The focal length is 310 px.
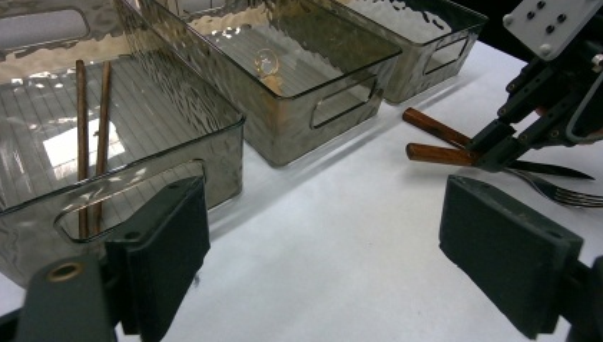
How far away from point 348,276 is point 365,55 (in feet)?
0.76

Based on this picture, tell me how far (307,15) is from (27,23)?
285 millimetres

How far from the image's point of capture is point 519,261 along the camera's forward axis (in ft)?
0.22

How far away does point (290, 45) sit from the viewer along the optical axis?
1.378ft

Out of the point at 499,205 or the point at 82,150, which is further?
the point at 82,150

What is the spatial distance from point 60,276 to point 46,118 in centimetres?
30.8

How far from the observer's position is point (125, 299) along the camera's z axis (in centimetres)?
6.4

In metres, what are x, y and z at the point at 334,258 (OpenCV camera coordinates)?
(0.024, 0.064, 0.228)

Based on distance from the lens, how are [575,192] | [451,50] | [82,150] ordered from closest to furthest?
[82,150] < [575,192] < [451,50]

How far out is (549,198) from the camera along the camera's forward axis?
0.952ft

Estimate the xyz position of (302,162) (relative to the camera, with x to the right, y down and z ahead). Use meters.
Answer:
(0.002, -0.008, 0.290)

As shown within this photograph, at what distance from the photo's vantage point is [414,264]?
0.23m

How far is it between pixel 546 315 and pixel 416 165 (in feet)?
0.82

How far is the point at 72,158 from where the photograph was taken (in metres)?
0.26

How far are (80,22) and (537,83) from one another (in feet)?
1.43

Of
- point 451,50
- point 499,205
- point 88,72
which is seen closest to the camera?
point 499,205

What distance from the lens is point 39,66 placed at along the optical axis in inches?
12.82

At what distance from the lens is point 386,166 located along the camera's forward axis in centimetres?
29.8

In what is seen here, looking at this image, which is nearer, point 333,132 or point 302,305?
point 302,305

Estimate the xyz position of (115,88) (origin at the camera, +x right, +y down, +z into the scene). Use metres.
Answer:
(-0.198, -0.089, 0.329)

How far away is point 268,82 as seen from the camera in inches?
13.61

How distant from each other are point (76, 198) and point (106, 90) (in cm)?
20.4

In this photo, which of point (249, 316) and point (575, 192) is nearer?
point (249, 316)
